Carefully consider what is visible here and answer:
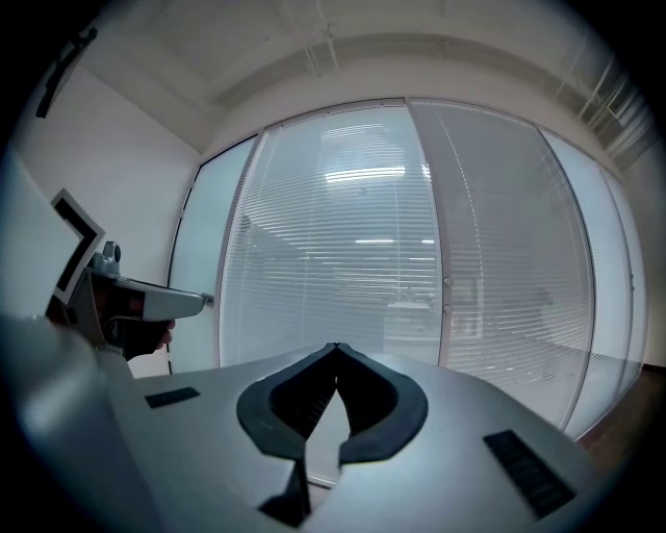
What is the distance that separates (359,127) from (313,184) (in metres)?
0.431

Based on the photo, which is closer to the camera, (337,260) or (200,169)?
(337,260)

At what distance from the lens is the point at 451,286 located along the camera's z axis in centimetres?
45.3

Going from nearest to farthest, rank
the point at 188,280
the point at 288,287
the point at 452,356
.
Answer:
the point at 452,356
the point at 288,287
the point at 188,280

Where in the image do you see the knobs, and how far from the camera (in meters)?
[446, 304], 0.447 meters

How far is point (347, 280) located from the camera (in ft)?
1.837

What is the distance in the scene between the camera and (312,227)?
0.636 metres

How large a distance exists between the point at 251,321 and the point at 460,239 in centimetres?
91.0

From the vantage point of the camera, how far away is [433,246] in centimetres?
49.6

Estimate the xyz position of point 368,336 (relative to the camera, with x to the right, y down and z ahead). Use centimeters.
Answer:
(11.9, 24.8, 50.2)

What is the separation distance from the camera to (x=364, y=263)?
1.817 ft

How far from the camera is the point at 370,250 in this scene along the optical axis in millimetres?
556

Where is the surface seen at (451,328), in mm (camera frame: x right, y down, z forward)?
(387, 212, 428)

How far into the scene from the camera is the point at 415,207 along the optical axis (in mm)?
536

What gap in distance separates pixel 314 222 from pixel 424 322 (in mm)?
555

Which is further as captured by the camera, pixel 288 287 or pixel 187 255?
pixel 187 255

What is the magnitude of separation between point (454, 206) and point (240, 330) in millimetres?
1055

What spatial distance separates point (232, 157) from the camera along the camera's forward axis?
3.137 ft
